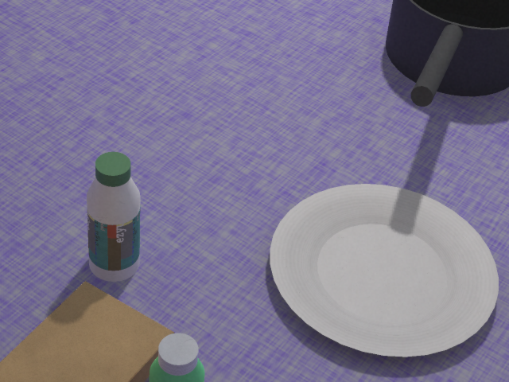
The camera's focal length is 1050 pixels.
Of pixel (330, 91) and the plate at pixel (384, 270), the more distant from the viewpoint is pixel (330, 91).
Measured from the camera, pixel (353, 192) is 105.0 centimeters away.
The camera sees the bottle at pixel (113, 219) at a depth of 90.1 centimeters.
The estimated distance from the plate at pixel (384, 270) to the bottle at pixel (113, 219) is 26.5 centimeters.
